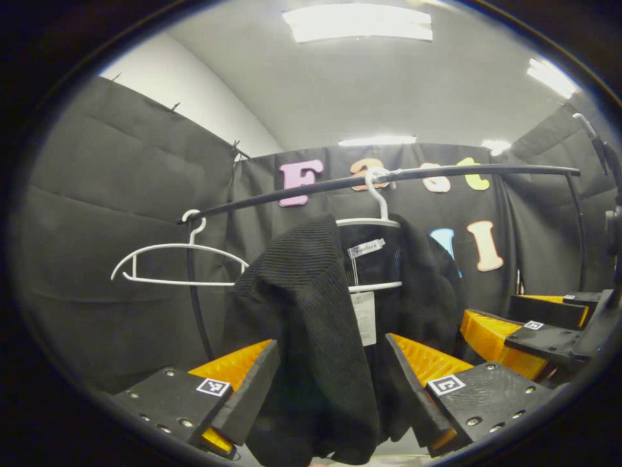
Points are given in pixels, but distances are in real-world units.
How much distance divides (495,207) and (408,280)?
1001mm

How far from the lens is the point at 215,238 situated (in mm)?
1214

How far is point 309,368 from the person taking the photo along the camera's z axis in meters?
0.163

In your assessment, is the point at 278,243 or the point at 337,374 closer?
the point at 337,374

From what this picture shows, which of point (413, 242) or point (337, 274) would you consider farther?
point (413, 242)

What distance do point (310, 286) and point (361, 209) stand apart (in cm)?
95.8

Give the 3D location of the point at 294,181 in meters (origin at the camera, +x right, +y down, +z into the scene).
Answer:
(-0.112, -0.384, 1.322)

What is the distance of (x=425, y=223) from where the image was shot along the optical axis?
96.1 cm

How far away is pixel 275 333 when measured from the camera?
188 mm

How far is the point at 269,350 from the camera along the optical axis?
130 mm

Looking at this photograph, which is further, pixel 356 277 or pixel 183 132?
pixel 183 132

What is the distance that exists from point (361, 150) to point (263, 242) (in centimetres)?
94.7

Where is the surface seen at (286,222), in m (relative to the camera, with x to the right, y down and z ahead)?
(-0.145, -0.072, 1.224)

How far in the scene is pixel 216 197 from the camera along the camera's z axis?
126.5cm

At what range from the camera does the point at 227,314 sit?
0.202 m

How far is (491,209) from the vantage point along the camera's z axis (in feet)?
2.590

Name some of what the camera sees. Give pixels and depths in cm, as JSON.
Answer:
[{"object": "black garment", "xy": [310, 311], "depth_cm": 18.6}]

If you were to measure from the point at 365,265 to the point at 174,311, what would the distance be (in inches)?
39.82
